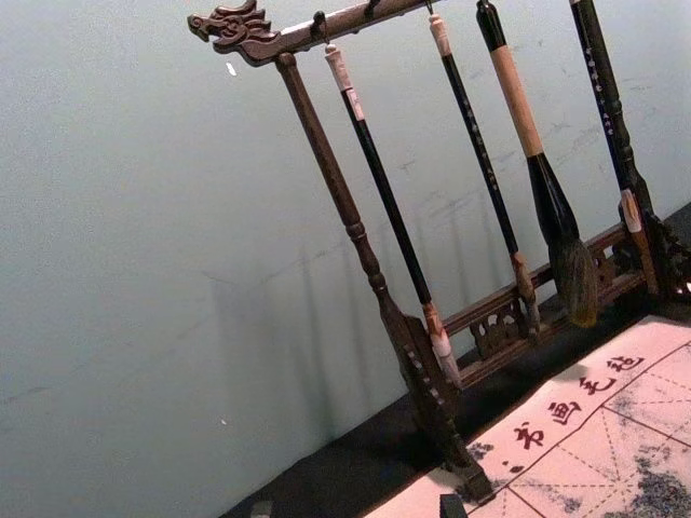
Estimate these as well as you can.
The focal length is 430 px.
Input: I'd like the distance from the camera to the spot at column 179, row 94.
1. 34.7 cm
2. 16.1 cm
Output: 1. 34.7 cm
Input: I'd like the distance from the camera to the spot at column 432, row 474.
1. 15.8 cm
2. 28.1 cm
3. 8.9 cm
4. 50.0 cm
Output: 2. 28.1 cm
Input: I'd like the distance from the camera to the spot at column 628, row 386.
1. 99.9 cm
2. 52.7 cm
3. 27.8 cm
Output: 3. 27.8 cm
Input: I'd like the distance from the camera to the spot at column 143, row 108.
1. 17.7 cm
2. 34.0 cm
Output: 2. 34.0 cm
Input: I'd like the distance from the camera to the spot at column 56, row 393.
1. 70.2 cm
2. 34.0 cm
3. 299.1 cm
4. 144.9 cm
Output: 2. 34.0 cm
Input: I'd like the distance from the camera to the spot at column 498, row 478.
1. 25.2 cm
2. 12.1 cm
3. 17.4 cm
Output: 1. 25.2 cm
